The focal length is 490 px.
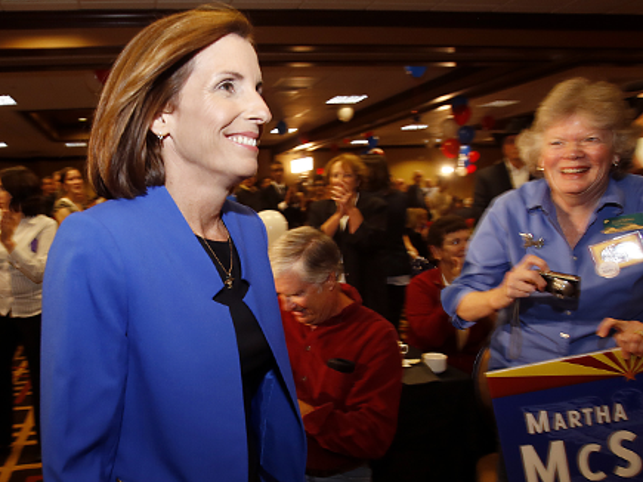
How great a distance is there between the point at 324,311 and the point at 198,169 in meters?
1.03

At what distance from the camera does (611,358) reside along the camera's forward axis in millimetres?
1088

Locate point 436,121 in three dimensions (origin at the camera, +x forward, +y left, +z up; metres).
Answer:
(12.11, -2.79, 2.89)

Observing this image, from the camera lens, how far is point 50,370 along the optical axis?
676 mm

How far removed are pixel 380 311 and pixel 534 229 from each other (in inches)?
95.4

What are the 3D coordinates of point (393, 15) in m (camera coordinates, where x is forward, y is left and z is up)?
(6.00, -0.87, 2.72)

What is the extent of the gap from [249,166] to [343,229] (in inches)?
119

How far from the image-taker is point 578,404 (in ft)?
3.60

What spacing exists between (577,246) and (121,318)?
1.16 metres

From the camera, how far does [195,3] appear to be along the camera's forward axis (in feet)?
16.7

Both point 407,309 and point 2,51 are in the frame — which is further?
point 2,51

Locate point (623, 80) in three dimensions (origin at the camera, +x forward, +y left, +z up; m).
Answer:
(8.68, -5.18, 2.76)

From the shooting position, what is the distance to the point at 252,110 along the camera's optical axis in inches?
33.2

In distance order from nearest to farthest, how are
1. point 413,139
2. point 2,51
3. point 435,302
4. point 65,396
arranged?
1. point 65,396
2. point 435,302
3. point 2,51
4. point 413,139

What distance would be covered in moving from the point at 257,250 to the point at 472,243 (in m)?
0.78

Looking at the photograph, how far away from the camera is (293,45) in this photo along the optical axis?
585cm

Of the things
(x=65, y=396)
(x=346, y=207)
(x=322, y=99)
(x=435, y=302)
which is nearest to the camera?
(x=65, y=396)

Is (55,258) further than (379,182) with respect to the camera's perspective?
No

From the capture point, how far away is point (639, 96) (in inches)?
87.8

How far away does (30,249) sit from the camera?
9.59 ft

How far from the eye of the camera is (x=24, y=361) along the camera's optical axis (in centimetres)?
512

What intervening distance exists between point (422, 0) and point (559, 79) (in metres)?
3.25
